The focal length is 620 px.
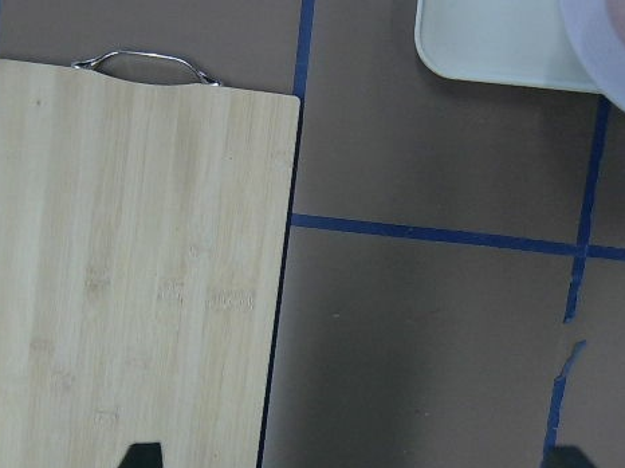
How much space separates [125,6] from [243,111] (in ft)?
0.398

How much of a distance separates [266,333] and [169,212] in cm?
12.3

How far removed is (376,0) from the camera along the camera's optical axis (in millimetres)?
490

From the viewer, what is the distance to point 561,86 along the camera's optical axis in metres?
0.493

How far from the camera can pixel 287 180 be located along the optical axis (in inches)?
19.26

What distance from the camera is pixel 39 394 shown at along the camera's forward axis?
489 millimetres

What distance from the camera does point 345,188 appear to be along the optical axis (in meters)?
0.497

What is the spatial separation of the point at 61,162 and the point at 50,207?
1.41 inches

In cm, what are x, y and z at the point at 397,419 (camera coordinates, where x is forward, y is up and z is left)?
(51.0, -15.3, -7.0)

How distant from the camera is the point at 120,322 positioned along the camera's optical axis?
489 millimetres

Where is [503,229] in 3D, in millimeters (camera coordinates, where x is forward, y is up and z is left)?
(503, 3, -152)

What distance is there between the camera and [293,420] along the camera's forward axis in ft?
1.663

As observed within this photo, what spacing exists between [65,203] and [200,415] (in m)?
0.200

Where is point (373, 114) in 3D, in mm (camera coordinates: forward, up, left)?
(495, 94, -48)

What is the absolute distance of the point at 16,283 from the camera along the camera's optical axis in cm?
48.4

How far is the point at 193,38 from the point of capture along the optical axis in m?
0.486

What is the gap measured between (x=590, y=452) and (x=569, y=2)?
1.155ft
